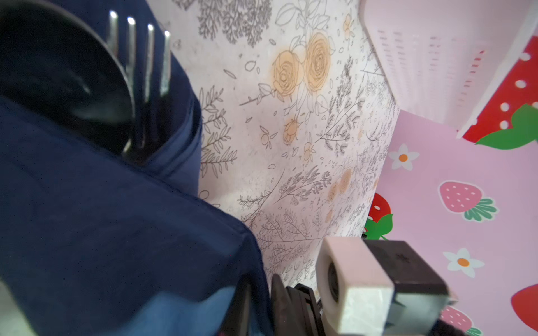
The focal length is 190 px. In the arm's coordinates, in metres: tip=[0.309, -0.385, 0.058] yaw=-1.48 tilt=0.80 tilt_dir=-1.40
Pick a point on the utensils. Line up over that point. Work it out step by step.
Utensils: pixel (148, 84)
Spot straight below the gripper: (259, 285)
Offset right in the image ≈ -0.019 m
Offset up in the image ≈ 0.086 m
Image right, in the arm's axes = (cos(yaw), sin(yaw)) = (cos(-1.48), sin(-1.48)) = (0.091, -0.996)
Image up, in the arm's axes = (-sin(yaw), cos(yaw)) = (0.996, 0.091)
Move = offset right × image right + offset up × image up = -0.019 × (0.091, -0.996) + 0.086 × (0.996, 0.091) = (0.084, 0.027) m
Target = tip + move = (0.309, -0.385) + (0.084, 0.027) = (0.393, -0.358) m
Length of the move = √(0.084² + 0.027²) = 0.088 m
Lined up before the move (within 0.02 m)? 0.088 ≥ 0.02, so no
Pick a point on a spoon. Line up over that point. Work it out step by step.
Spoon: pixel (66, 79)
Spot straight below the gripper: (259, 285)
Offset right in the image ≈ -0.042 m
Offset up in the image ≈ 0.087 m
Image right, in the arm's axes = (cos(yaw), sin(yaw)) = (cos(-1.48), sin(-1.48)) = (0.091, -0.996)
Image up, in the arm's axes = (-sin(yaw), cos(yaw)) = (0.996, 0.091)
Move = offset right × image right + offset up × image up = -0.042 × (0.091, -0.996) + 0.087 × (0.996, 0.091) = (0.083, 0.050) m
Target = tip + move = (0.309, -0.385) + (0.083, 0.050) = (0.392, -0.335) m
Length of the move = √(0.083² + 0.050²) = 0.097 m
Lined up before the move (within 0.02 m)? 0.097 ≥ 0.02, so no
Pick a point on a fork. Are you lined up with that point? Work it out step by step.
Fork: pixel (149, 58)
Spot straight below the gripper: (259, 285)
Offset right in the image ≈ -0.018 m
Offset up in the image ≈ 0.094 m
Image right, in the arm's axes = (cos(yaw), sin(yaw)) = (cos(-1.48), sin(-1.48)) = (0.091, -0.996)
Image up, in the arm's axes = (-sin(yaw), cos(yaw)) = (0.996, 0.091)
Move = offset right × image right + offset up × image up = -0.018 × (0.091, -0.996) + 0.094 × (0.996, 0.091) = (0.092, 0.026) m
Target = tip + move = (0.309, -0.385) + (0.092, 0.026) = (0.401, -0.359) m
Length of the move = √(0.092² + 0.026²) = 0.096 m
Lined up (within 0.02 m)? 0.096 ≥ 0.02, so no
